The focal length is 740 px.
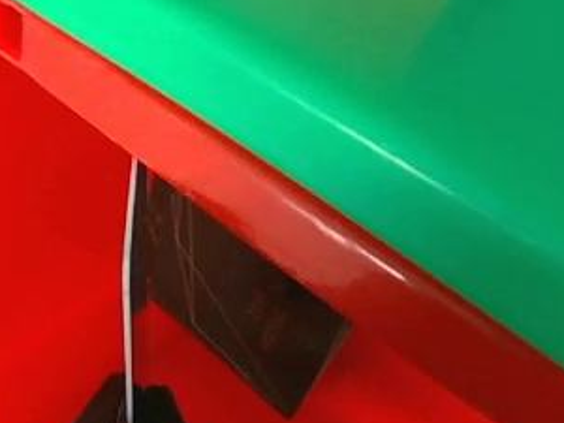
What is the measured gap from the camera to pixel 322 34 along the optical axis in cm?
8.1

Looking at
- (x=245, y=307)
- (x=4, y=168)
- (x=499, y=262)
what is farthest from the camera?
(x=245, y=307)

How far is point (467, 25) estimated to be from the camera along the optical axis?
0.093 m

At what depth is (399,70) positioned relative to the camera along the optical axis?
79 mm

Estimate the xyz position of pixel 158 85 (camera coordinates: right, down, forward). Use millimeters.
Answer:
(-14, -14, 82)

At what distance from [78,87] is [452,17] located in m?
0.045

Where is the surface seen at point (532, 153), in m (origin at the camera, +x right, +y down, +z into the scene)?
(0.023, -0.005, 0.073)

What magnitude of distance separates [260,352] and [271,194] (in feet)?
0.375

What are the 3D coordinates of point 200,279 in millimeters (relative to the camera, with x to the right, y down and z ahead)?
(-21, 18, 190)

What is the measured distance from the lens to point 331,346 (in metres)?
0.170

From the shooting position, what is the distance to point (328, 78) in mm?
75

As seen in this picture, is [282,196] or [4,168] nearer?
[282,196]

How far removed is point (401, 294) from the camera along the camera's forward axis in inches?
2.89

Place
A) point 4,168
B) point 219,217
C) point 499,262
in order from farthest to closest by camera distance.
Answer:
point 4,168, point 219,217, point 499,262

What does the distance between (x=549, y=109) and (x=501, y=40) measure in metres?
0.015

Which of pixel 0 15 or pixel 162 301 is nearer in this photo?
pixel 0 15

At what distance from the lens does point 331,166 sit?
72mm

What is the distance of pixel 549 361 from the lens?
67 millimetres

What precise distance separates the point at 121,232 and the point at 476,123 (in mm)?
135

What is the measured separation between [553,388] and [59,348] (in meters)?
0.145

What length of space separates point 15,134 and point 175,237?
5.8 cm

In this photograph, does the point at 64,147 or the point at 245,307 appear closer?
the point at 64,147

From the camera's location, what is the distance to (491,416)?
0.073 metres
